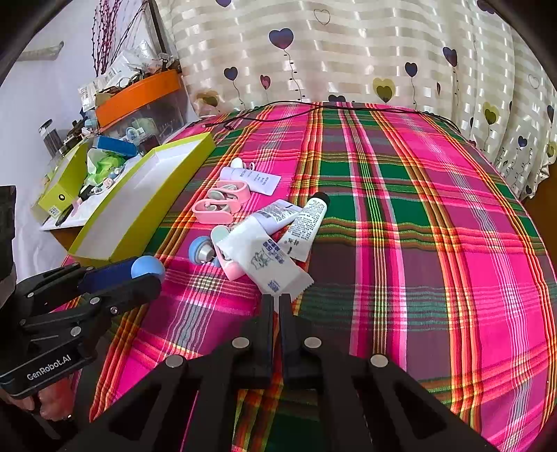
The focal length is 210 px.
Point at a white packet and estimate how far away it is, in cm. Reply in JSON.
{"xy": [248, 245], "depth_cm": 15.7}
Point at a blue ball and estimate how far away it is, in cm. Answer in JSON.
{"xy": [146, 264], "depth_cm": 12.7}
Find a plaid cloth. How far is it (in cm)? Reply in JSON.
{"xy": [428, 264], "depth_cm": 13.9}
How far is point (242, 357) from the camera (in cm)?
7.3
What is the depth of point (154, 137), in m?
0.469
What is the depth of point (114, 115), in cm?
41.8
